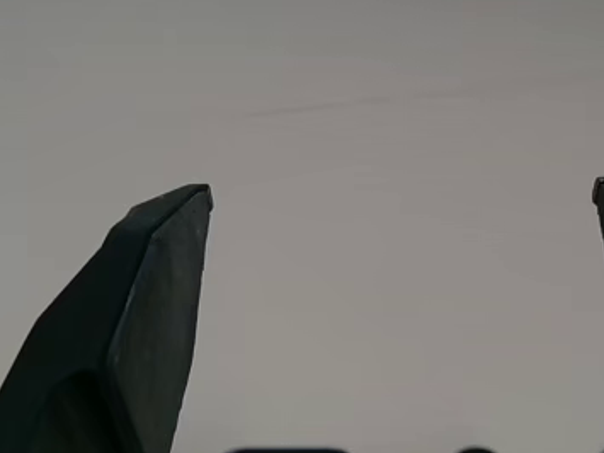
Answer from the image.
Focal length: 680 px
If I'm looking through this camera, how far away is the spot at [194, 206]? 4.7 inches.
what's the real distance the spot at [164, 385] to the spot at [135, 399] 0.5 inches.
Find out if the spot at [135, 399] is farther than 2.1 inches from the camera Yes.
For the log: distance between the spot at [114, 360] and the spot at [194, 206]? 1.6 inches.
